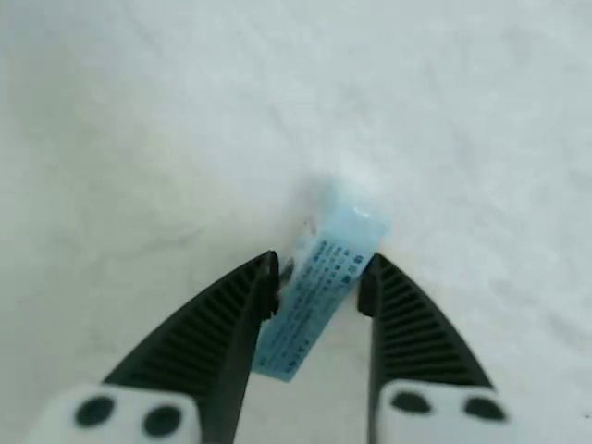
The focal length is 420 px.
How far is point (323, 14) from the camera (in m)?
0.123
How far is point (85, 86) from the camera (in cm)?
13.8
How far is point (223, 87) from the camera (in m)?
0.132
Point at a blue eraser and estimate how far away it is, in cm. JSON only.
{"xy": [336, 247], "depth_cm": 12.2}
